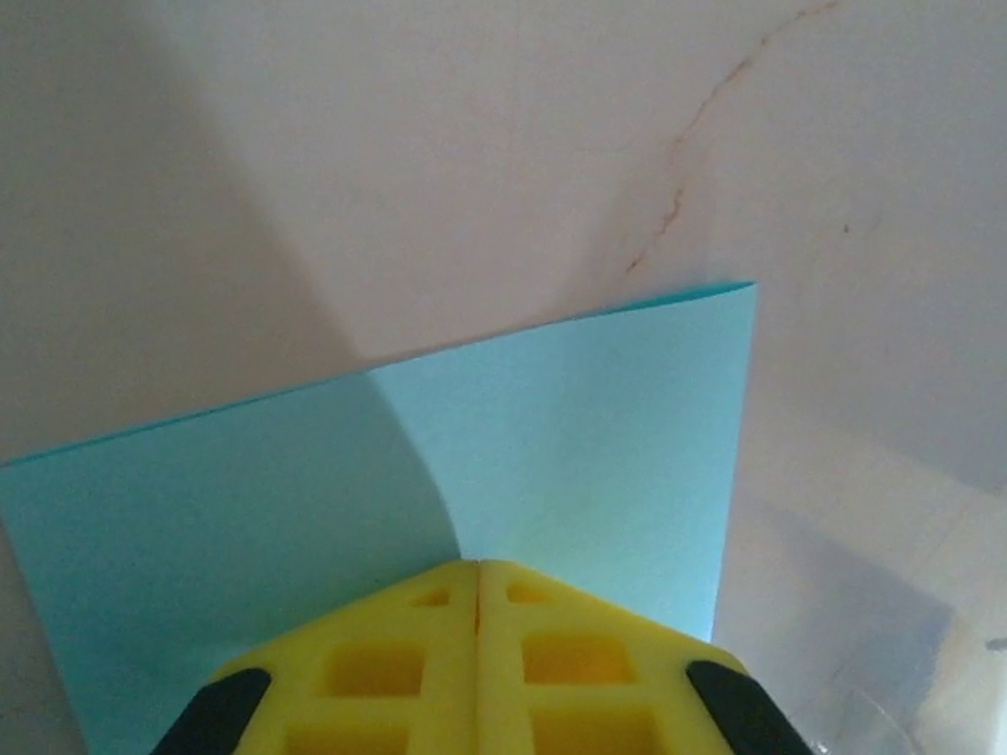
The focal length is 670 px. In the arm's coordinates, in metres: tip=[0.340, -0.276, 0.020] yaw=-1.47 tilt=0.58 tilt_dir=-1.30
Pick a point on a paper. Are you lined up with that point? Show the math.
Paper: pixel (565, 450)
Going straight down, the gripper lands at: (471, 588)
Offset right in the picture: about 0.016 m
Offset up in the picture: about 0.017 m
Picture right, in the arm's axes = (cos(yaw), sin(yaw)) = (cos(-1.47), sin(-1.47)) = (0.101, -0.995)
Picture up, in the arm's axes = (-sin(yaw), cos(yaw)) = (0.995, 0.101)
Move = offset right * picture right + offset up * picture up = 0.016 * (0.101, -0.995) + 0.017 * (0.995, 0.101) = (0.019, -0.014) m
New position = tip + move = (0.340, -0.276) + (0.019, -0.014) = (0.359, -0.290) m
Length of the move = sqrt(0.019^2 + (-0.014)^2) = 0.024 m
Lined up (within 0.02 m)? 0.024 >= 0.02, so no
